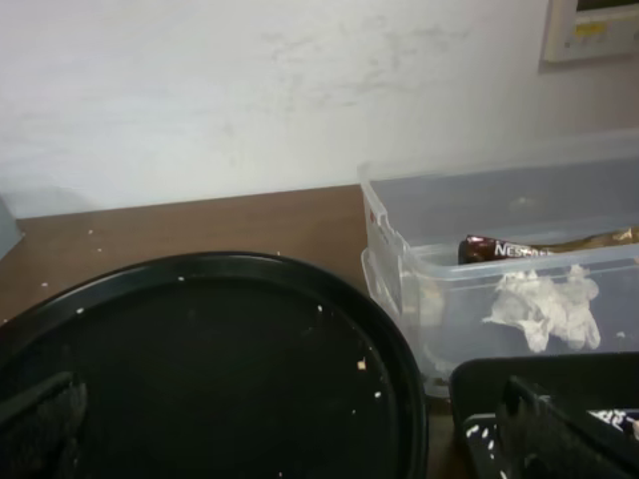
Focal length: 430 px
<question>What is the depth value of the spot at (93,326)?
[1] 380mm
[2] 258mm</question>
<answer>[1] 380mm</answer>
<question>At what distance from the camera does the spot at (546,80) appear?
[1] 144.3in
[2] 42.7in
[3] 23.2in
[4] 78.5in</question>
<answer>[3] 23.2in</answer>
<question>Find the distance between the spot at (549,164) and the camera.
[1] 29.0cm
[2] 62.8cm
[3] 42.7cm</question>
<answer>[3] 42.7cm</answer>
